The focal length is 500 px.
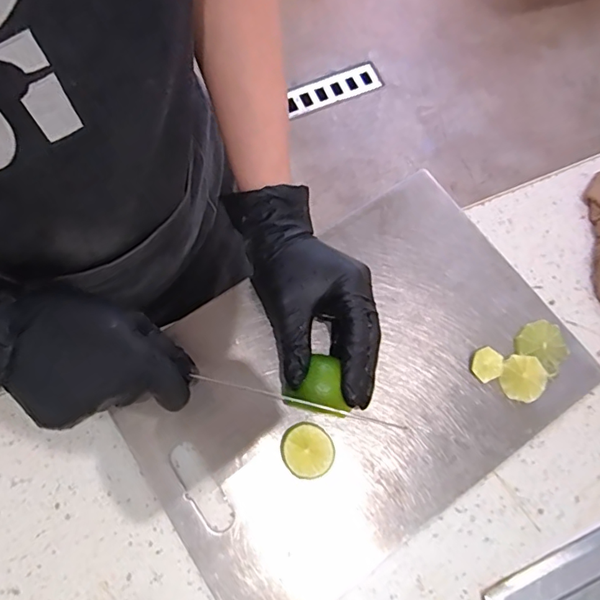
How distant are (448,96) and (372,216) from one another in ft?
3.839

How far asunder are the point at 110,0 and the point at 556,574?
0.430 meters

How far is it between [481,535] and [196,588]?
0.667 ft

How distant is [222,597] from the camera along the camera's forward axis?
337mm

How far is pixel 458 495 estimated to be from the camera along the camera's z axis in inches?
14.17

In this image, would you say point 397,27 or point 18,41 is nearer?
point 18,41

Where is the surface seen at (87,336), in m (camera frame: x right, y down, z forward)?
(-0.122, 0.021, 0.285)

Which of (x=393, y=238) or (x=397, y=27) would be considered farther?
(x=397, y=27)

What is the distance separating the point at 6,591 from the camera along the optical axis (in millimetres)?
334

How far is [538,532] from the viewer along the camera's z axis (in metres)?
0.355

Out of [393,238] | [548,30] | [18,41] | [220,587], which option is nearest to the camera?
[18,41]

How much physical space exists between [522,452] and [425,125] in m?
1.183

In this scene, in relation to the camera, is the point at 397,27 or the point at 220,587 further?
the point at 397,27

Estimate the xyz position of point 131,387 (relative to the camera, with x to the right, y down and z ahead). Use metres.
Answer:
(-0.101, 0.053, 0.296)

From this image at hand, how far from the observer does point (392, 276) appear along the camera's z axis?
412 mm

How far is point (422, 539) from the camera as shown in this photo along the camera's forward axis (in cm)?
35.2

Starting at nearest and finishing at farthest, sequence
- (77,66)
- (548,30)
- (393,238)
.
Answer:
(77,66) < (393,238) < (548,30)

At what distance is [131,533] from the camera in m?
0.349

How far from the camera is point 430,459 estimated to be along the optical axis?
0.367 meters

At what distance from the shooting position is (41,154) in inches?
9.67

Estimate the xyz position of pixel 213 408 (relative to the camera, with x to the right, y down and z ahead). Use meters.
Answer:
(-0.066, 0.082, 0.376)

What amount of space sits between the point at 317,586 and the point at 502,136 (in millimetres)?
1326

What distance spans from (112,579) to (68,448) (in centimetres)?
9.6
